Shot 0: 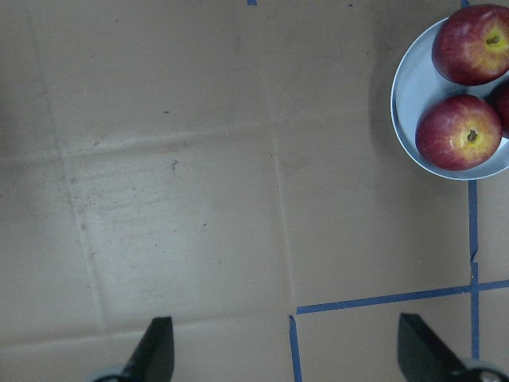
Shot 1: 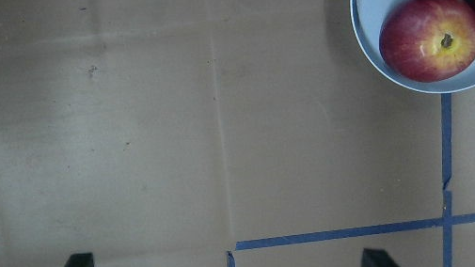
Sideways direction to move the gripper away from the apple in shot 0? left
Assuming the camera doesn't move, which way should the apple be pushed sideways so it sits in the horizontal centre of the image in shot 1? left
